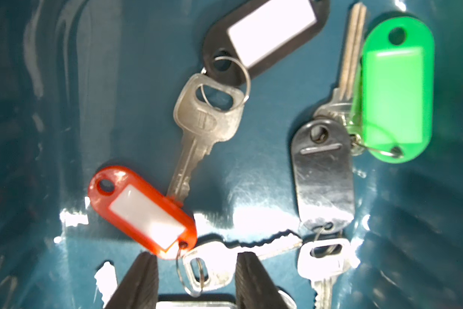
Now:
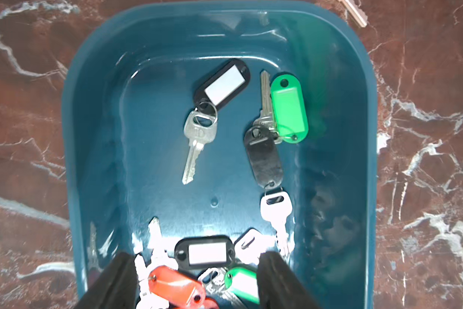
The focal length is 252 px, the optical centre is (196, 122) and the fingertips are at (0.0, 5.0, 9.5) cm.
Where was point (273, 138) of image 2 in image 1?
[350, 147]
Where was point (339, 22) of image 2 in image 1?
out of view
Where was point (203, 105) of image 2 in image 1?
[221, 63]
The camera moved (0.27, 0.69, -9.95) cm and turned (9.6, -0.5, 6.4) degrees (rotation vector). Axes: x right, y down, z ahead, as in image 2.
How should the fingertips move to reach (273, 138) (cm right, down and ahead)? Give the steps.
In image 1: (350, 147)
Lens distortion: small
Without the rotation = (350, 147) rotated by (-9.6, 0.5, -6.4) degrees = (361, 173)
Disparity in x = 361 - 273 = 88 px
Pixels from centre = 361 - 196 = 165 px
Depth = (focal length * move right - pixels from centre * move ahead) / disparity = (252 * 0.27 - 165 * (-9.95)) / 88 = (68.04 - (-1641.75)) / 88 = 1709.79 / 88 = 19.4 cm
Right of the camera = (x - centre x) * depth / focal length = (273 - 196) * 19.4 / 252 = 5.9 cm
Down from the camera = (y - centre y) * depth / focal length = (138 - 122) * 19.4 / 252 = 1.2 cm
From the fingertips = (right, down, depth) - fingertips = (5.9, 1.2, 19.4) - (0.0, 5.0, 9.5) = (5.9, -3.8, 9.9) cm
Is that point where the fingertips would close? no
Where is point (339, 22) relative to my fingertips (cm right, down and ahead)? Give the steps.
In image 1: out of view, so can't triangulate
Depth by eye: about 13.1 cm
Right of the camera: about 7.5 cm
Down from the camera: about -4.9 cm
From the fingertips = (right, down, depth) - fingertips = (7.5, -4.9, 13.1) - (0.0, 5.0, 9.5) = (7.5, -9.9, 3.6) cm
Is that point where the fingertips would close? no
